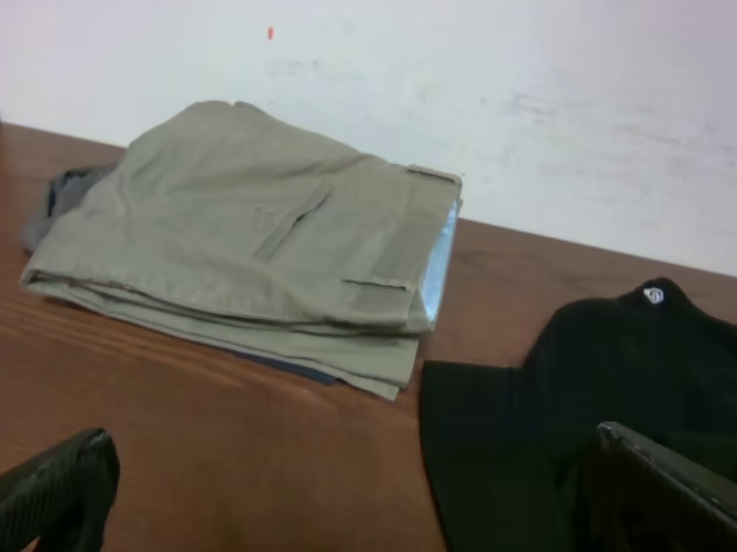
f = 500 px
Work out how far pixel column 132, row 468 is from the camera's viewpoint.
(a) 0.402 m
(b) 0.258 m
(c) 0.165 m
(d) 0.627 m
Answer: b
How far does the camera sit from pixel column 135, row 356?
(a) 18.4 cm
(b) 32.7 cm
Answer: b
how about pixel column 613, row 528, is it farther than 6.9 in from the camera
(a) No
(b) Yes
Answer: a
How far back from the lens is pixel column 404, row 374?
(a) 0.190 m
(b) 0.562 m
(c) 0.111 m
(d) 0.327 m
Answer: d
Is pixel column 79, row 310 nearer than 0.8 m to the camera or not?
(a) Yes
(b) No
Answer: a
